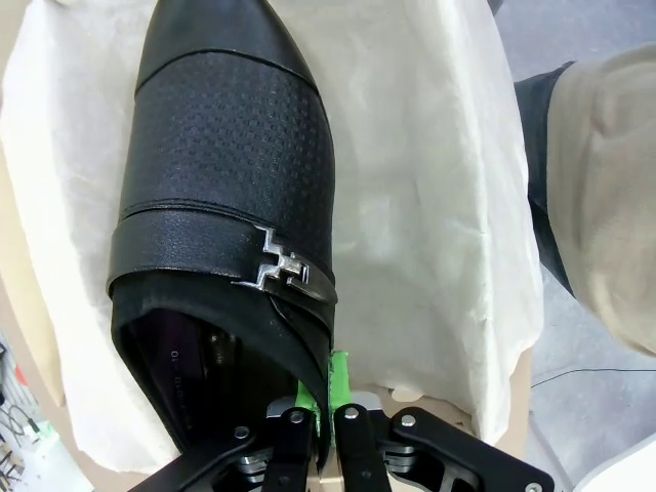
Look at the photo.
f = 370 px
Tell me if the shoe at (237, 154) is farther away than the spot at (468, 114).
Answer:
No
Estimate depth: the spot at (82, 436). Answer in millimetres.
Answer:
263
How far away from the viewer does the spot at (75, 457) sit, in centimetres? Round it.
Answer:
39
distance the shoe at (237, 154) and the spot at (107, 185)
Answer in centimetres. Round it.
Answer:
11
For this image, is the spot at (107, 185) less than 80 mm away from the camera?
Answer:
No
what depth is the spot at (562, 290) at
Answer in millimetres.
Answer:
1174
